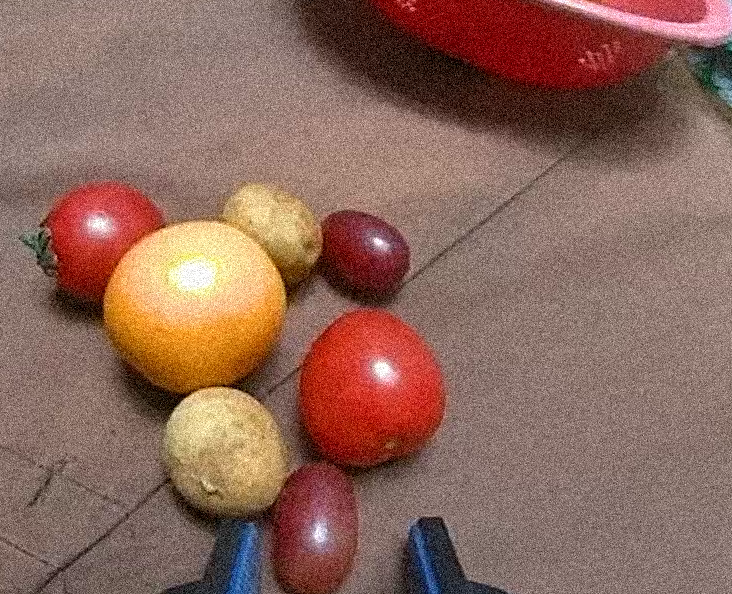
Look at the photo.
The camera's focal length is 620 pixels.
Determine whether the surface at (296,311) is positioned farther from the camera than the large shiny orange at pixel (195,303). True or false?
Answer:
True.
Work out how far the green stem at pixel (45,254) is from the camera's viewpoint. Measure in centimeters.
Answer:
13.4 cm.
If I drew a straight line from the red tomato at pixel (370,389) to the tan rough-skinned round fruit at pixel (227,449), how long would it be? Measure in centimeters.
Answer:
3.0 cm.
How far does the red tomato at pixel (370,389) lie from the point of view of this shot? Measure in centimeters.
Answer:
12.0 cm.
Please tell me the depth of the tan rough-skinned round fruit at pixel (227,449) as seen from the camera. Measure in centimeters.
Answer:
11.4 cm.
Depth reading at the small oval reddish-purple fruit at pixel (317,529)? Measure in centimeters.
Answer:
11.3 cm.
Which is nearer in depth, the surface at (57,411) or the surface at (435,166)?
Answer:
The surface at (57,411).
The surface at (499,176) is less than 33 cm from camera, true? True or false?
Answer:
True.
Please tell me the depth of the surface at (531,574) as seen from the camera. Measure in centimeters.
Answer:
12.6 cm.
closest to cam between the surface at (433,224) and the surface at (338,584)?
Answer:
The surface at (338,584).
